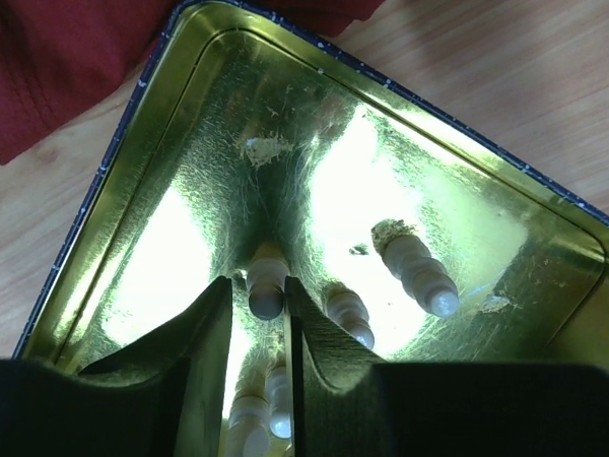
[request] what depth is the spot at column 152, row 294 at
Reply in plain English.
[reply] That's 6.5in.
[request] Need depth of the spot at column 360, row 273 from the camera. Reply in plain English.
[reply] Roughly 6.6in from the viewpoint.
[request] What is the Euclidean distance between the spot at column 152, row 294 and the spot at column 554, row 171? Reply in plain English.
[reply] ~6.2in
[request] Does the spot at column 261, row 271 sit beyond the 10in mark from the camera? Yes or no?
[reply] No.
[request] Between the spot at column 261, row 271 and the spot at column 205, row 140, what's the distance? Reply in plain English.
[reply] Estimated: 2.0in.
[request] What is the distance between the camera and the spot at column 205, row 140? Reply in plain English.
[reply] The depth is 5.9in.
